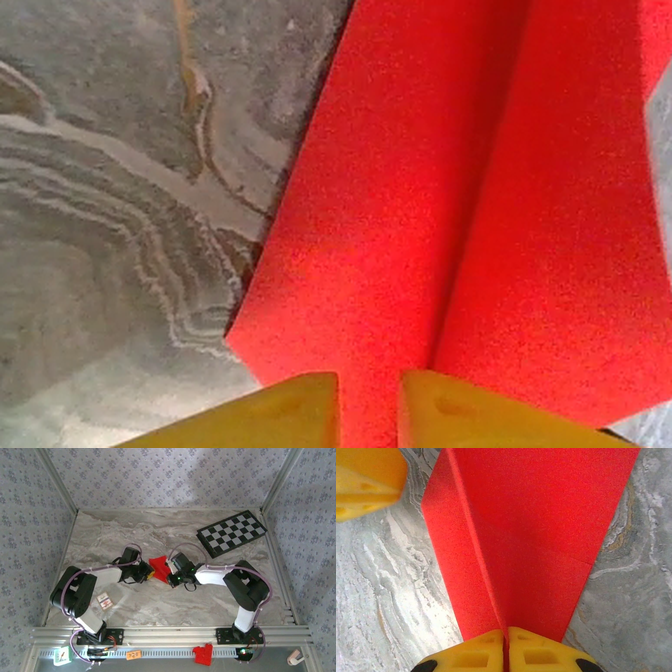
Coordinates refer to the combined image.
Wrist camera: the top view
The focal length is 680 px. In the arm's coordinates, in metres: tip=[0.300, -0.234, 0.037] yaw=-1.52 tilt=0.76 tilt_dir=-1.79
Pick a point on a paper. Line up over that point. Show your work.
Paper: at (521, 116)
Going straight down, the gripper lands at: (275, 320)
Gap right in the image ≈ 0.046 m
Gap up in the image ≈ 0.021 m
Image right, in the arm's axes = (cos(yaw), sin(yaw)) = (cos(-1.52), sin(-1.52)) = (0.051, -0.999)
Image up, in the arm's axes = (-sin(yaw), cos(yaw)) = (0.999, 0.051)
Move = gap right · image right + gap up · image up = 0.046 · (0.051, -0.999) + 0.021 · (0.999, 0.051) = (0.023, -0.045) m
Goal = tip + move = (0.300, -0.234) + (0.023, -0.045) = (0.323, -0.279) m
Length of the move = √(0.023² + (-0.045)²) = 0.051 m
Lined up already (within 0.02 m)? 0.051 ≥ 0.02, so no
